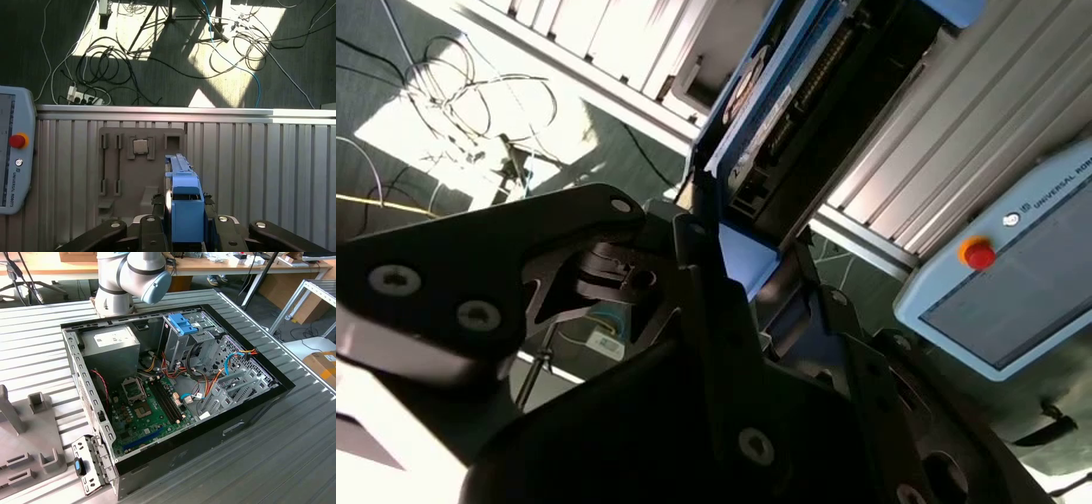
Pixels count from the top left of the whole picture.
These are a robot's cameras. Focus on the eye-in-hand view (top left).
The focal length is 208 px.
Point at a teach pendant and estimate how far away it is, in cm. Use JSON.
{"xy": [13, 158], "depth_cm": 47.3}
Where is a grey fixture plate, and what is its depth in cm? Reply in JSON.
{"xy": [142, 158], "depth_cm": 50.3}
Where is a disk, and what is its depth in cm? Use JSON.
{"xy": [184, 202], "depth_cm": 12.9}
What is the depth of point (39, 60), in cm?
136.0
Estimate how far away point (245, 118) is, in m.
0.512
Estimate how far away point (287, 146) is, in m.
0.512
